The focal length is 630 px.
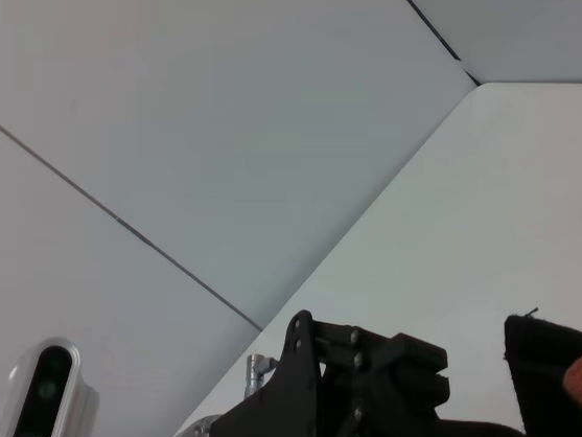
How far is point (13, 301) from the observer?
682mm

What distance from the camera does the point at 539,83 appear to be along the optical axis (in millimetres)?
661

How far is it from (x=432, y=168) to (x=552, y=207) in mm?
204

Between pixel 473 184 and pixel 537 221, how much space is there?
11.3cm

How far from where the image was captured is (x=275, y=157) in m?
0.729

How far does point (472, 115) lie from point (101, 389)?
0.524 meters

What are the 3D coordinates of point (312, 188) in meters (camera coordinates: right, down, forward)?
(0.026, -0.035, 0.750)

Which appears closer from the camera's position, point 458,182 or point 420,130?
point 458,182

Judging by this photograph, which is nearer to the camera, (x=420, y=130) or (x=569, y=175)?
(x=569, y=175)

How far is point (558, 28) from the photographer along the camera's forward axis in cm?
56.6

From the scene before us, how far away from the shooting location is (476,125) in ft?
2.292

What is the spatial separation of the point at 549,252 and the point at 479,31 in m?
0.292

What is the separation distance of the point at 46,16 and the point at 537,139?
0.490m

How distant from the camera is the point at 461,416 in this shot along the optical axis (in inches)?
17.46

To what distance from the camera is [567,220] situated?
0.495 metres

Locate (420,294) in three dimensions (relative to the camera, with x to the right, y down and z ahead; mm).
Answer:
(117, 68, 569)

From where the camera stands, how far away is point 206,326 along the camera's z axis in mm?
752

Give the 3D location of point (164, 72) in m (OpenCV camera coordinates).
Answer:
(-0.134, -0.154, 0.674)

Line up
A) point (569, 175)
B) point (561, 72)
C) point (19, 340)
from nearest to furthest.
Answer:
point (569, 175), point (561, 72), point (19, 340)

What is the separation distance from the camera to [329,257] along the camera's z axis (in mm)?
743

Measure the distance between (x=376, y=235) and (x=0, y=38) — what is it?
0.429 metres

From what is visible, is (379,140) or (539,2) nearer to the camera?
(539,2)

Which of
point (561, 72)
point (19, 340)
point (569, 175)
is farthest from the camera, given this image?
point (19, 340)
